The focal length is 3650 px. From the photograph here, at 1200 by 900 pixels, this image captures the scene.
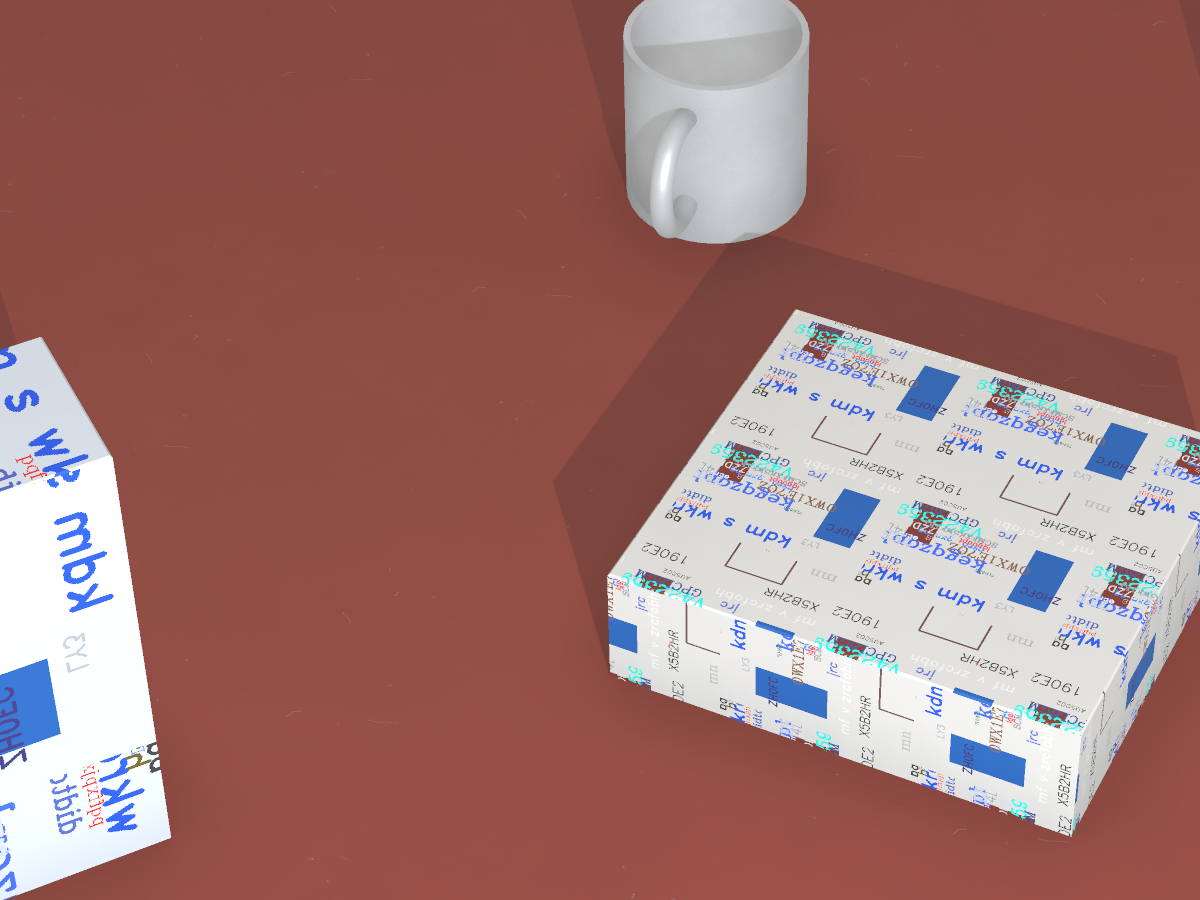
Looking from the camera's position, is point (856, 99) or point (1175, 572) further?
point (856, 99)

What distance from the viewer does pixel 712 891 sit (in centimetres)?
132.5

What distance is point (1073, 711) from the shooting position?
1.311 meters

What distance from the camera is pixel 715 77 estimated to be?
163.1 centimetres

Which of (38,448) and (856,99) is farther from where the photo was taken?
(856,99)

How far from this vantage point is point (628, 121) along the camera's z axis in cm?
158.8

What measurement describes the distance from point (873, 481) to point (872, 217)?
9.30 inches

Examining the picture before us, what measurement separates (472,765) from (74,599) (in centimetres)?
19.2

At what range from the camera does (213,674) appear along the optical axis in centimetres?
141.1

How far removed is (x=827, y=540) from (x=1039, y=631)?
9.1cm

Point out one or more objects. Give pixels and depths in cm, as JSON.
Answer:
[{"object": "box", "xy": [919, 569], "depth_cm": 136.6}]

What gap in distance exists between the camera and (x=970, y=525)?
1382 mm

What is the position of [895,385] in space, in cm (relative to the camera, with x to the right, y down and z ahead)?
(11.7, -2.6, 144.2)

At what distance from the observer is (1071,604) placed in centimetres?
135.0

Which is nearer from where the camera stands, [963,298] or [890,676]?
[890,676]

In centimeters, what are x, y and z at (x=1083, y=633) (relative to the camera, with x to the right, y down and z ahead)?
(17.8, 6.7, 133.9)

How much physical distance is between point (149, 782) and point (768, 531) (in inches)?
9.90

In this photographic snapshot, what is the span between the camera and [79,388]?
1.536 meters
